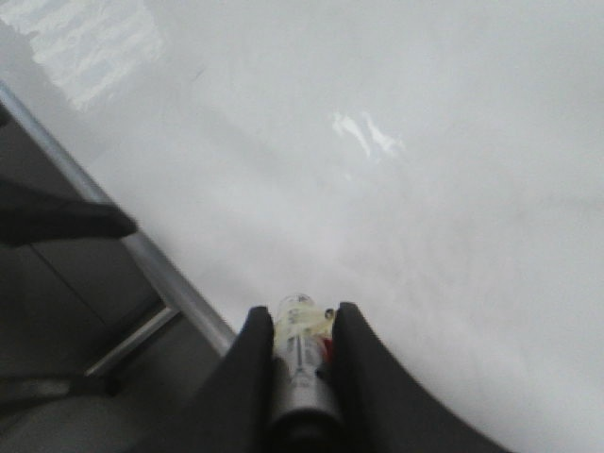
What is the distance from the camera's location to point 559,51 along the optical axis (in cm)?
18.5

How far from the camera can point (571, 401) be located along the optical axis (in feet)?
0.600

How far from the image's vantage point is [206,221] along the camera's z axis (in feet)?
1.040

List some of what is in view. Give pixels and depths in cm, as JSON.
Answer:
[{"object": "marker", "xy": [299, 352], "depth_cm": 10.0}]

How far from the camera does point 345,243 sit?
246 mm

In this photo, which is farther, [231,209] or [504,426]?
[231,209]

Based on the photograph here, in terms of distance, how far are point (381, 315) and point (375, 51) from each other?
0.134 meters

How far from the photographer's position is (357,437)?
0.075 meters

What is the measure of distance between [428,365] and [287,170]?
0.427ft

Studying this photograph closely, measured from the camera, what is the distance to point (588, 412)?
0.179 meters

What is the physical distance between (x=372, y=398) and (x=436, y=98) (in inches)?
6.79

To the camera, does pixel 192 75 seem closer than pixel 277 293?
No

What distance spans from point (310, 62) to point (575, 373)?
0.197 metres

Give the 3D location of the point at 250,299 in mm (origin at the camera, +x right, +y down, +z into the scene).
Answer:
(-34, 52, 289)

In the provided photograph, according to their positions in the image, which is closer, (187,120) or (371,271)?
(371,271)

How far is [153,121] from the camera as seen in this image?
358 millimetres

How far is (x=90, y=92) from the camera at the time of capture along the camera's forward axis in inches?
16.58

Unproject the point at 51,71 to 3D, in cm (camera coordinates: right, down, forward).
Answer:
(-25.7, -14.7, 47.1)
